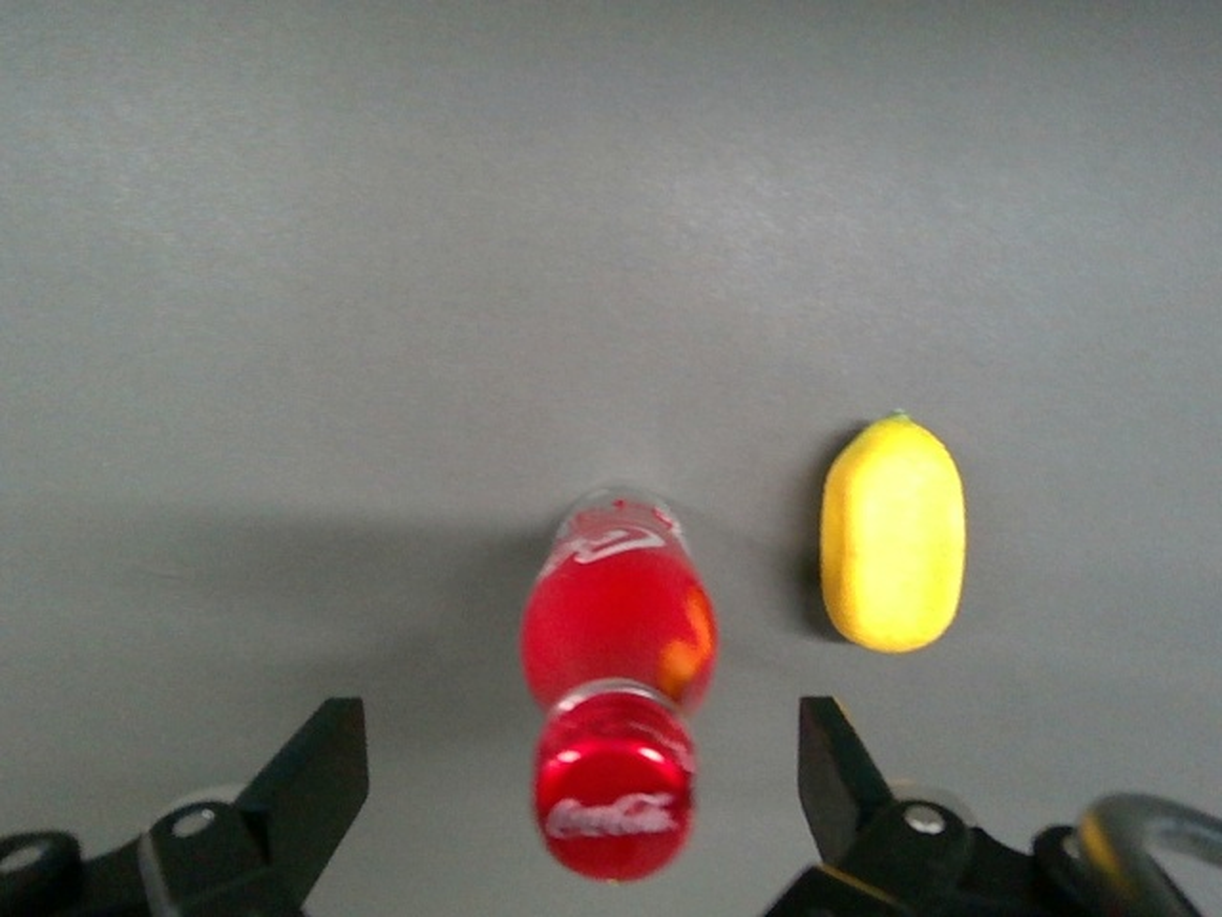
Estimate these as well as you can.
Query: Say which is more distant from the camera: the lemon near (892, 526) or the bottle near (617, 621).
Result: lemon
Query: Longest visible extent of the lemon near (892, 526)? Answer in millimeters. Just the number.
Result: 86
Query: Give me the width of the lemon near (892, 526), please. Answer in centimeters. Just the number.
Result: 5.0
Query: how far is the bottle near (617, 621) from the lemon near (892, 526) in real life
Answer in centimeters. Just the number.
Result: 13.2
